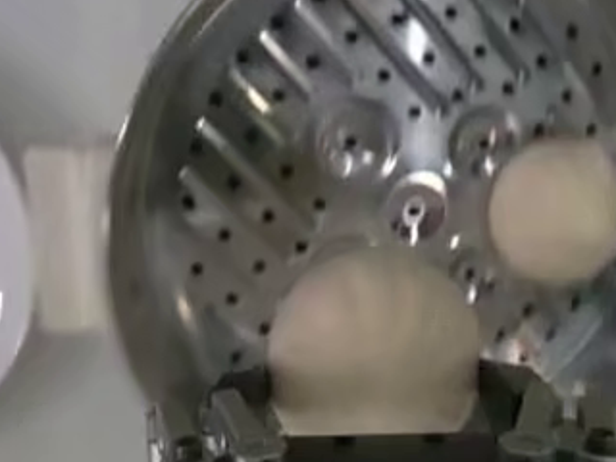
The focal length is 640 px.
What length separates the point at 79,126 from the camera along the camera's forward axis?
1.491ft

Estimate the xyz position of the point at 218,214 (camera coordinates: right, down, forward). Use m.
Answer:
(-0.045, -0.008, 0.330)

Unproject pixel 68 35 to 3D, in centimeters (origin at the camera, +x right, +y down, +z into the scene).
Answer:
(-15.8, -13.0, 43.8)

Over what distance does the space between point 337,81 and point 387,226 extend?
8.1cm

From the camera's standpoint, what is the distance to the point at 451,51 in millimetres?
322

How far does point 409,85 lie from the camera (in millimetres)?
324

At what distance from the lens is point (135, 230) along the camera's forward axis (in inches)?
10.94

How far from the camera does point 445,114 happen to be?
13.02 inches

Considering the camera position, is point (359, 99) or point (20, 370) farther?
point (20, 370)

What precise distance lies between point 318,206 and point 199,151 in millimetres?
67

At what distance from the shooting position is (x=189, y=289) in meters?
0.338

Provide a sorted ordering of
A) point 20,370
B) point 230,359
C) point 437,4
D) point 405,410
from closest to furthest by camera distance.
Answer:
point 405,410
point 437,4
point 230,359
point 20,370

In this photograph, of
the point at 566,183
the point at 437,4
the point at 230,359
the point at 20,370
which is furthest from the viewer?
the point at 20,370

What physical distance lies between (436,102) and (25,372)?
0.371 meters

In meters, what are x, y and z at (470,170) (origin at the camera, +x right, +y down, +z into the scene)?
(0.089, -0.033, 0.341)

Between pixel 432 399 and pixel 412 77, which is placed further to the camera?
pixel 412 77

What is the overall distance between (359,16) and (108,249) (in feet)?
0.530

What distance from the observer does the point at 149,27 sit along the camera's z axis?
44.3 centimetres

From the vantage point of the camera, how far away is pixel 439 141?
0.334m

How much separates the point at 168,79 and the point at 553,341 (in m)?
0.268

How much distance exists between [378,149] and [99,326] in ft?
0.525

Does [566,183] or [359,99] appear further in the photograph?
[359,99]

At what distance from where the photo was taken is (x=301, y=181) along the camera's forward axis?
1.084 ft
